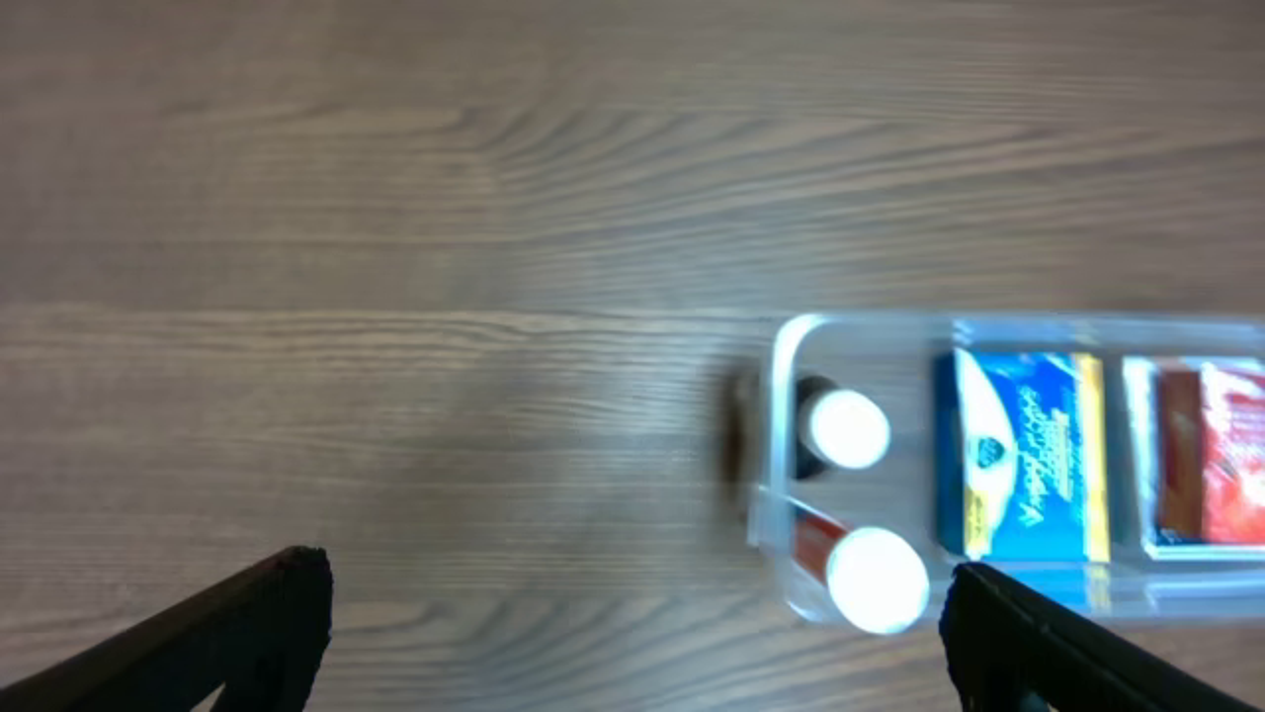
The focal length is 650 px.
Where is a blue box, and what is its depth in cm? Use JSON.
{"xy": [1020, 457], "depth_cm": 34.6}
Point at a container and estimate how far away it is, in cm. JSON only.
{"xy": [872, 349], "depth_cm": 38.1}
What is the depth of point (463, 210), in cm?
37.0
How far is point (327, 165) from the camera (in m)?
0.367
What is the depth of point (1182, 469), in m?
0.323
